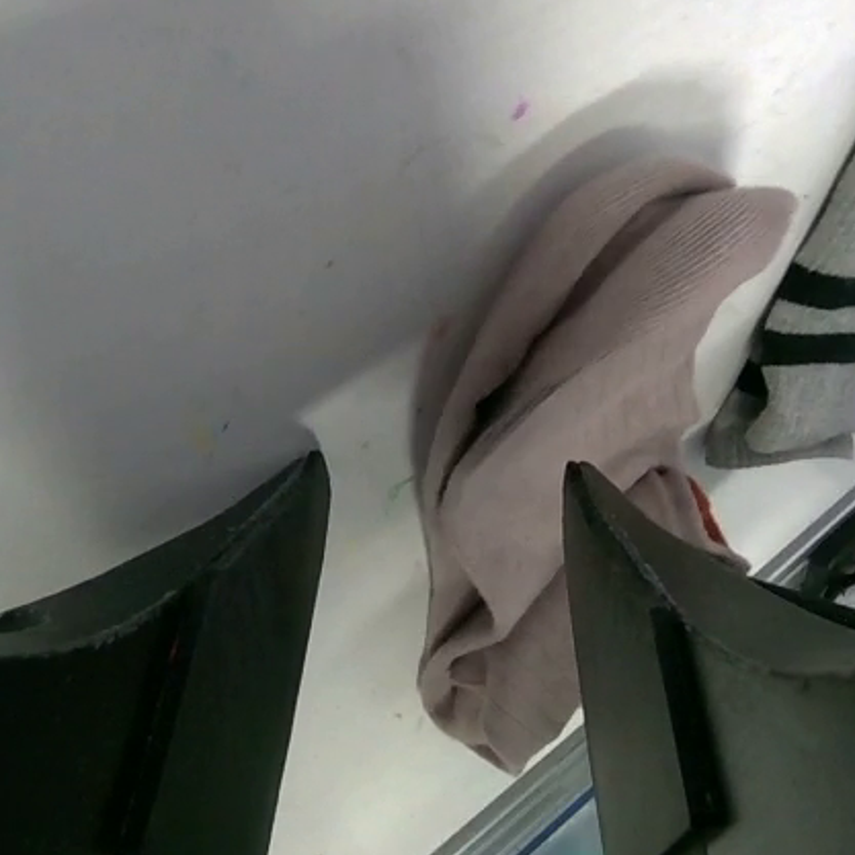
Tell me the sideways distance I'd have to cover to line up with the taupe sock at 579,370. I need it in meters. Format: JSON Count right as positive.
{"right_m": 0.026}
How much reach is still needed along the approach axis to get level with the taupe sock at 579,370? I need it in meters. Format: JSON
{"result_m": 0.020}
